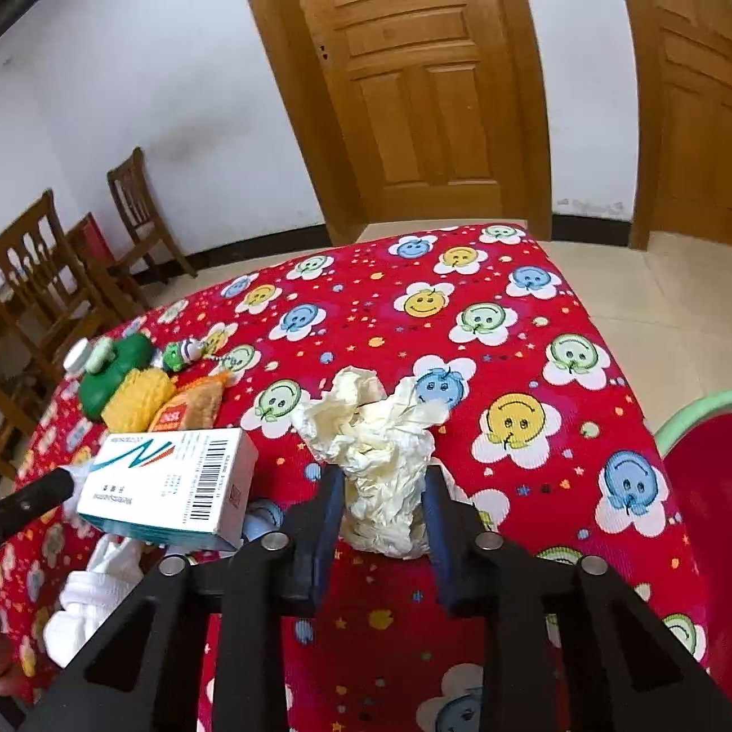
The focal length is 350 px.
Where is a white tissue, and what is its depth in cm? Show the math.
Position in the image: (364, 431)
Edge pixels: (349, 544), (376, 375)
Span in pixels = sqrt((376 - 349)**2 + (544 - 375)**2) = 171 px
True span ~ 6.8 cm
Distance from the camera = focal length * true span / span in pixels = 350 * 6.8 / 171 = 13.9 cm
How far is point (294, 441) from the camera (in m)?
0.167
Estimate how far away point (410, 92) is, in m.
1.046
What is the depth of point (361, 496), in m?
0.119
